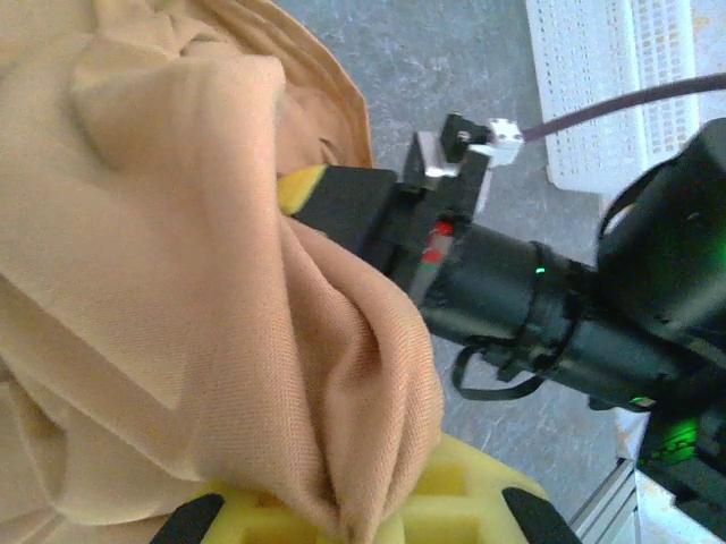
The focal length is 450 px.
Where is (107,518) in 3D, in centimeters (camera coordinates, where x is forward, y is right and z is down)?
(16.7, -9.5, 9.3)

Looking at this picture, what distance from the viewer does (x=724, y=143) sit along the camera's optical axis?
134mm

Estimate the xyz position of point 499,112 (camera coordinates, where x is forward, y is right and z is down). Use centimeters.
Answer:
(43.5, 13.9, -15.7)

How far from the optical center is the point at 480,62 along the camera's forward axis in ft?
1.360

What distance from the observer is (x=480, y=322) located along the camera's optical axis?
0.601 ft

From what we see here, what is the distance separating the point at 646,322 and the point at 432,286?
0.077m

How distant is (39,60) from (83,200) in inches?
3.22

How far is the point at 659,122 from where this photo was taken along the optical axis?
58.1cm

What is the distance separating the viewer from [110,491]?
16.6 centimetres

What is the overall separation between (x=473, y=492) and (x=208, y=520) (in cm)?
4.1

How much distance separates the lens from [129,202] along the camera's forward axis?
141mm

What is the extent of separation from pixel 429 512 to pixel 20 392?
0.168 m

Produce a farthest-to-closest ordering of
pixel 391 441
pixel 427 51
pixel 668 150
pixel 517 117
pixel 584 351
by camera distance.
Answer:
1. pixel 668 150
2. pixel 517 117
3. pixel 427 51
4. pixel 584 351
5. pixel 391 441

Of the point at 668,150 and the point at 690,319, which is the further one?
the point at 668,150

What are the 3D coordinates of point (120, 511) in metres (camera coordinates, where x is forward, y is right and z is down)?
(0.166, -0.089, 0.090)

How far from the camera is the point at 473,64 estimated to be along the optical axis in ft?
1.336

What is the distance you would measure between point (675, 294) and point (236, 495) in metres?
0.147

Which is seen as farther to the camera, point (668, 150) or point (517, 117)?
point (668, 150)

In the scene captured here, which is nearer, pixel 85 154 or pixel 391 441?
pixel 391 441

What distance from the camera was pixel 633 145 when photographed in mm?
402

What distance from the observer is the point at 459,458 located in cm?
7.7

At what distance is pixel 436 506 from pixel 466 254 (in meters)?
0.126

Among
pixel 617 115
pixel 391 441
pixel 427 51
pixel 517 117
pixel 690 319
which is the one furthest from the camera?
pixel 517 117
